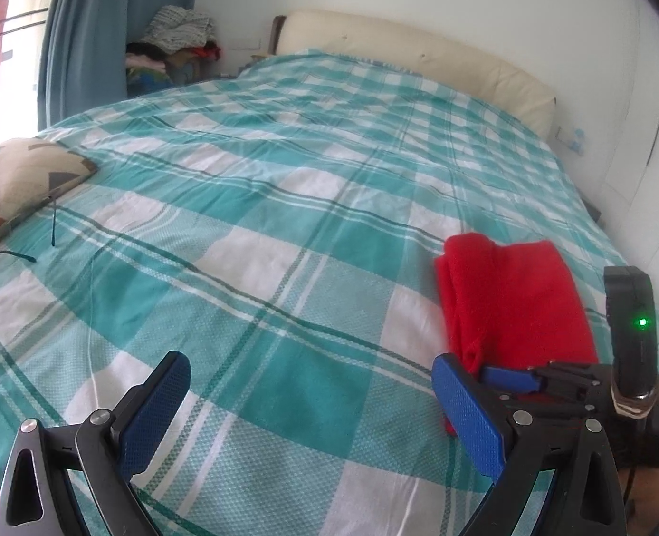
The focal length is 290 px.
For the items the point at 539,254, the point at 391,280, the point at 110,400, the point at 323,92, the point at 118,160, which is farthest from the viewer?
the point at 323,92

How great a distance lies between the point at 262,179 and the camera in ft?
1.200

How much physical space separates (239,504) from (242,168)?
15.27 inches

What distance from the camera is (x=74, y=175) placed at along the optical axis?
1.007 ft

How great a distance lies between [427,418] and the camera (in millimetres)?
176

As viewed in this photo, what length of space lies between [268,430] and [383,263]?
0.620ft

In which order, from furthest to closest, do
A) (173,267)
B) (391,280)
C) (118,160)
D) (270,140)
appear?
(270,140) > (118,160) > (391,280) > (173,267)

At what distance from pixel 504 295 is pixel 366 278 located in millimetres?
141

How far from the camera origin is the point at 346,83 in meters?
1.145

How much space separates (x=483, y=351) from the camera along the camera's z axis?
8.26 inches

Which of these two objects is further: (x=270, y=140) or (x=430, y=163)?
(x=430, y=163)

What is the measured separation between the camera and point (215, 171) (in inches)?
14.55

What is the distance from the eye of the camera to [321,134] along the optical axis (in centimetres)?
58.7

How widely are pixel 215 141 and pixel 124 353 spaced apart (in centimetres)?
41.1

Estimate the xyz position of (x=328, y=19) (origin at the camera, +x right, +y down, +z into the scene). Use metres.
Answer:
(0.022, -1.370, 1.196)

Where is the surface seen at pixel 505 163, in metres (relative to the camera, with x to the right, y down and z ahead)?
(0.646, -0.378, 0.885)

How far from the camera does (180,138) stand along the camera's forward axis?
0.457m

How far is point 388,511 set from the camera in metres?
0.122

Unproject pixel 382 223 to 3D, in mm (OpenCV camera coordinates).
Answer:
(61, -51, 334)

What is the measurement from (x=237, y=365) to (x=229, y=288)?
7.0 cm

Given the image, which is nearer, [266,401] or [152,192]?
[266,401]

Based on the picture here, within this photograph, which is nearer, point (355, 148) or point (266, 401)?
point (266, 401)

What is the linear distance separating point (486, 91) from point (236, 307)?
1.610m
